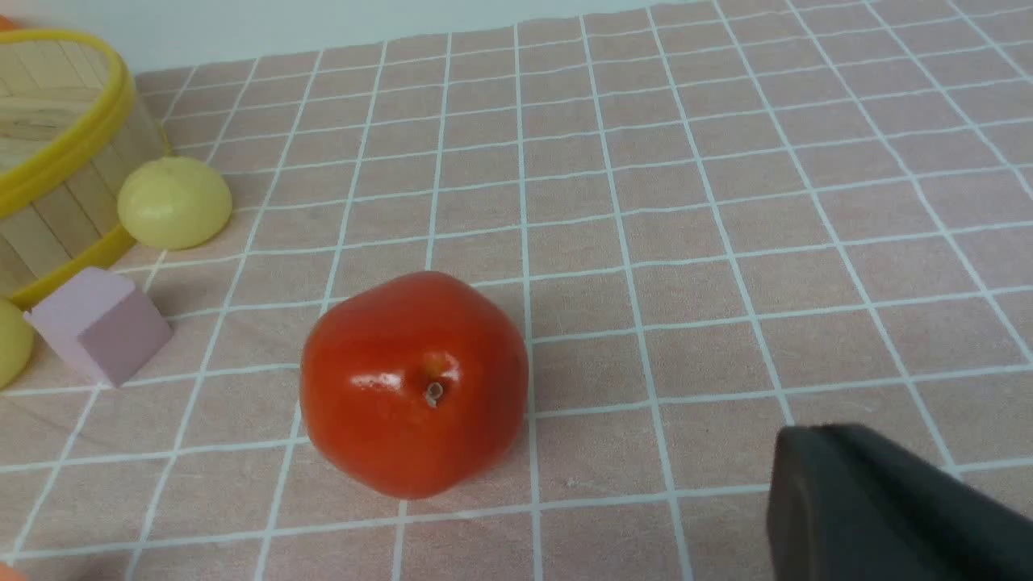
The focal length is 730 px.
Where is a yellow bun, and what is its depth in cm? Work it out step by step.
Location: (174, 202)
Edge pixels: (174, 156), (174, 250)
Span in the image = 250 - 156 = 94 px
Physical span ~ 4.9 cm
Distance = focal length * physical span / span in the image = 730 * 4.9 / 94 = 38.1 cm
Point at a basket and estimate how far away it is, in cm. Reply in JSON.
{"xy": [56, 211], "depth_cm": 35.4}
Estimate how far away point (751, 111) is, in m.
0.414
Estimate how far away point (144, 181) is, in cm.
36.9
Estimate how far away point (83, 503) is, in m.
0.280
